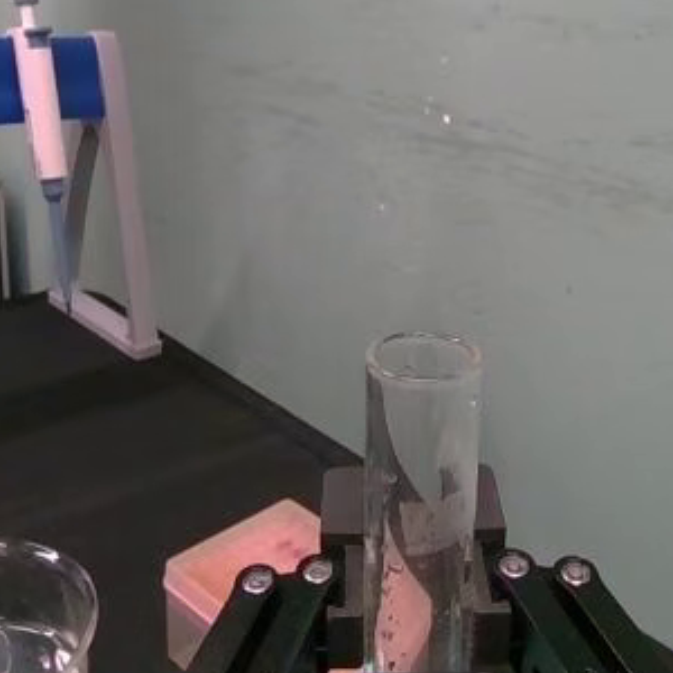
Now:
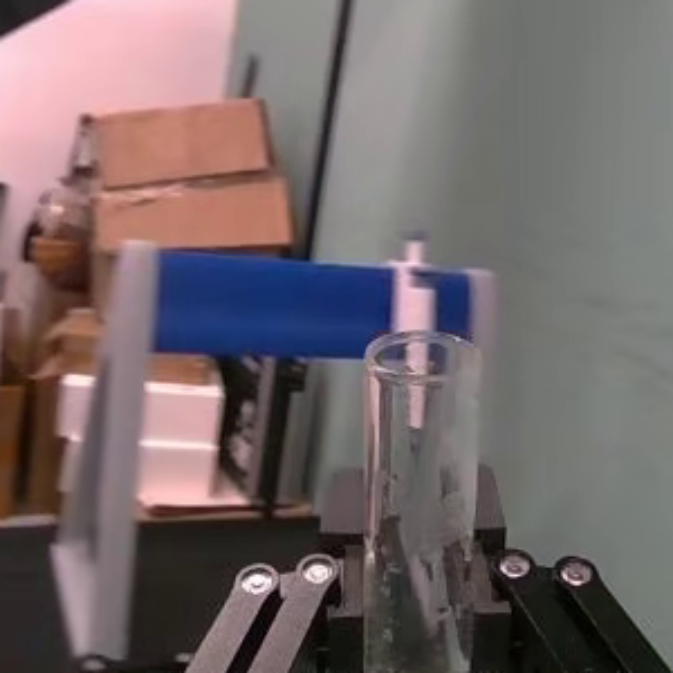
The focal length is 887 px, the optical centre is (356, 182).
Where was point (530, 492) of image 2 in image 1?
[215, 255]
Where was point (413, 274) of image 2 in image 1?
[28, 36]
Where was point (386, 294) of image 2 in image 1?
[11, 62]
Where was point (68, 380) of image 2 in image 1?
out of view
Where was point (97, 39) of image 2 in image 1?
out of view
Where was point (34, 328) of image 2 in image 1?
out of view
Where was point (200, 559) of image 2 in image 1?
out of view
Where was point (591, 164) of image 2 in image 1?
out of view
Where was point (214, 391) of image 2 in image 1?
out of view
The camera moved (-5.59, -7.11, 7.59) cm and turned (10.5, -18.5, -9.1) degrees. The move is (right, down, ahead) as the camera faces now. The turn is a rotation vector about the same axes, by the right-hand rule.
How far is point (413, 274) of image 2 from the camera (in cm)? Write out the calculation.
In image 1: (28, 36)
Lens distortion: small
Without the rotation = (28, 36) rotated by (-10.5, 18.5, 9.1) degrees = (343, 180)
Disparity in y = 180 - 274 = -94 px
Pixels from centre = 180 - 182 = -2 px
Depth = (focal length * move down - pixels from centre * move ahead) / disparity = (887 * (-7.11) - (-2) * 7.59) / (-94) = (-6306.57 - (-15.18)) / (-94) = -6291.39 / (-94) = 66.9 cm
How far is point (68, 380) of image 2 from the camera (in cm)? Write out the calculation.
In image 1: out of view, so can't triangulate
Estimated depth: about 173.7 cm
